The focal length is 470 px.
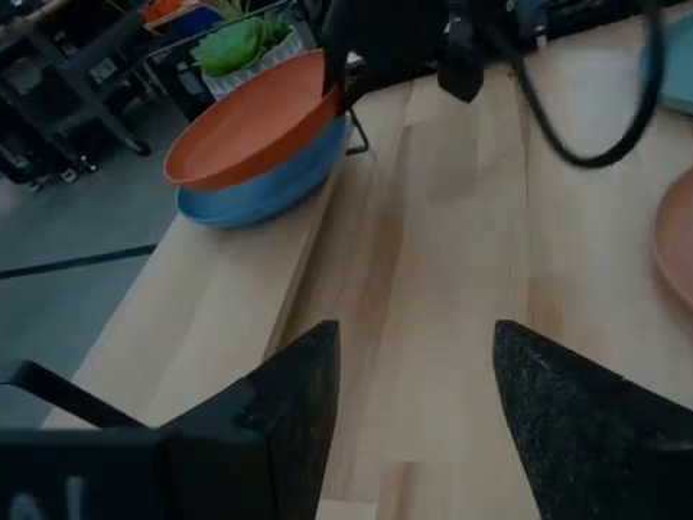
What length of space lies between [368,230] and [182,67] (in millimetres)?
2834

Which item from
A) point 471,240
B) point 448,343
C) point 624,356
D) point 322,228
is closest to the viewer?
point 624,356

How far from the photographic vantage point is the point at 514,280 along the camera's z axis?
33.3cm

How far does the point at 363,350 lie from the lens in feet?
1.146

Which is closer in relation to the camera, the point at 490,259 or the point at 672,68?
the point at 490,259

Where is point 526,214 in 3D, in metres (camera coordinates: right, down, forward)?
(0.148, -0.037, 0.374)

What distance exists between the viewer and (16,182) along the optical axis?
362.0 cm

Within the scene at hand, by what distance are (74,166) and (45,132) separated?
29.9cm

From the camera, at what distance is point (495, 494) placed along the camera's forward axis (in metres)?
0.244

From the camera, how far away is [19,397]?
6.202 ft

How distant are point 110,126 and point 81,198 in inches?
23.99

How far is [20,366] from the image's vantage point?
0.196m

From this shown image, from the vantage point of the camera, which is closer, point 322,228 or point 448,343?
point 448,343

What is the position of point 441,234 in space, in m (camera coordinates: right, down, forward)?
(0.082, -0.022, 0.398)

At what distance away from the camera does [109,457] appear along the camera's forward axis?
36mm

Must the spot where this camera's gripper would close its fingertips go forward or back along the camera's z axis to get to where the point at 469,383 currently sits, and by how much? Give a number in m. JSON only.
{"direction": "forward", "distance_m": 0.186}

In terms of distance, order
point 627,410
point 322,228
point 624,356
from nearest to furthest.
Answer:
point 627,410 → point 624,356 → point 322,228

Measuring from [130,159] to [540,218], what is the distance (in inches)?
131.21

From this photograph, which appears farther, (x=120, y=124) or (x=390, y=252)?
(x=120, y=124)

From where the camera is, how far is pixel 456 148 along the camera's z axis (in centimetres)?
47.7

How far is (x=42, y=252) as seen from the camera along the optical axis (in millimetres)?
2756

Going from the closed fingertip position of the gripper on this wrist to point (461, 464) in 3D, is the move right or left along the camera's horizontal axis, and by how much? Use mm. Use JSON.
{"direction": "right", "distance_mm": 47}

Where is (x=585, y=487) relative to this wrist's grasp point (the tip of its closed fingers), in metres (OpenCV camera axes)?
(0.017, 0.014, -0.041)

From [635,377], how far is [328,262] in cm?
26.6

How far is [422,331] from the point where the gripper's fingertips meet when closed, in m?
0.235

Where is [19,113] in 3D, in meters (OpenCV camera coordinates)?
(-2.066, -0.930, 3.122)

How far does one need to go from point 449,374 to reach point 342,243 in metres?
0.183
